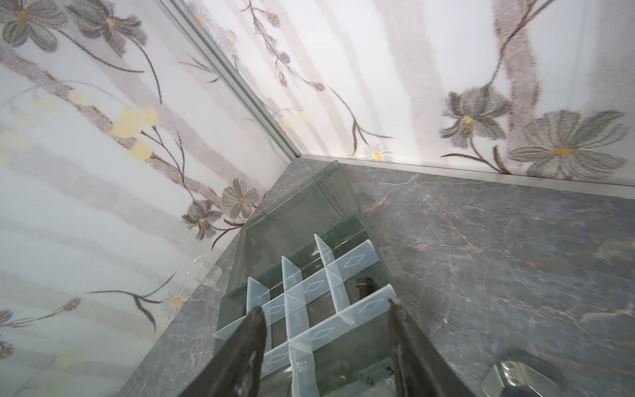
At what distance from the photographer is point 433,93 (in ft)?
1.066

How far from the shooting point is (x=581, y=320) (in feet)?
0.675

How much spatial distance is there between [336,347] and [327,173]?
0.341 m

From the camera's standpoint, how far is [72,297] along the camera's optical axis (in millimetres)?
452

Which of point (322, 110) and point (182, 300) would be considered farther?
point (182, 300)

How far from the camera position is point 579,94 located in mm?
233

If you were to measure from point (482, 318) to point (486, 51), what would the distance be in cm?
27.8

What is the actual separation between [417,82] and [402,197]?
0.564ft

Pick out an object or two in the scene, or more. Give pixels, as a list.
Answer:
- organizer box [379, 263]

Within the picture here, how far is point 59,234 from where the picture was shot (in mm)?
428

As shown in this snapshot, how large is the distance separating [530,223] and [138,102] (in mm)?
709

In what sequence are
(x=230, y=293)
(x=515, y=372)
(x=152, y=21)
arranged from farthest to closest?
(x=152, y=21) → (x=230, y=293) → (x=515, y=372)

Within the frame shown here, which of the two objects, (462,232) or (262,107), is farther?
(262,107)

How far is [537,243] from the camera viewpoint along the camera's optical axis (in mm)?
256

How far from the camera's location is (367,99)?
404 millimetres

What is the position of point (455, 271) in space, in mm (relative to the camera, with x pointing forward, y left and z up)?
(283, -164, -95)

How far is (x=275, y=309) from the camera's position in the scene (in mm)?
348

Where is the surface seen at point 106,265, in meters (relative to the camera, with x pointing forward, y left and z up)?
(0.479, 0.469, -0.151)
